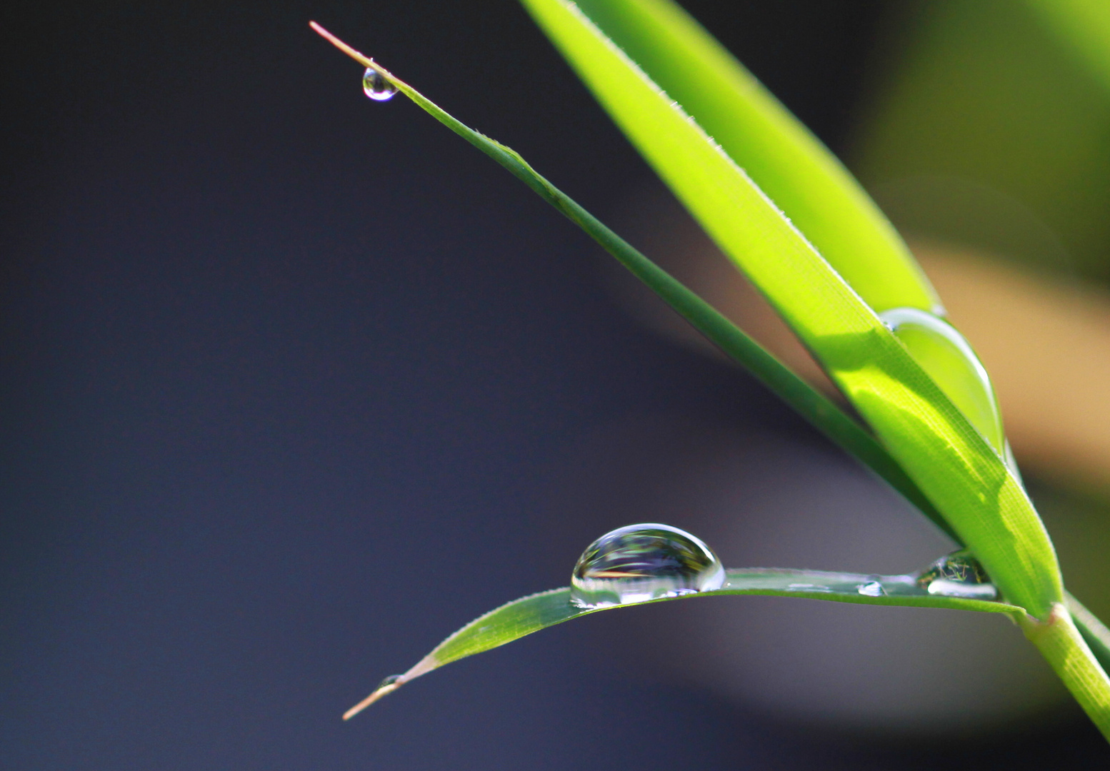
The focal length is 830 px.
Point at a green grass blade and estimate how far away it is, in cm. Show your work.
Pixel: (737, 585)
Endpoints: (348, 712), (1015, 607)
Size in the image = √((1015 − 348)² + (712 − 607)²) = 675 px
Physical size ≈ 1.9 cm
Distance from the camera = focal length × physical size ÷ size in the image = 830 × 1.9 ÷ 675 = 2.3 cm
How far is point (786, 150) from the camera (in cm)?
2.9
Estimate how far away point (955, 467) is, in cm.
2.3
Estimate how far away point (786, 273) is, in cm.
2.2
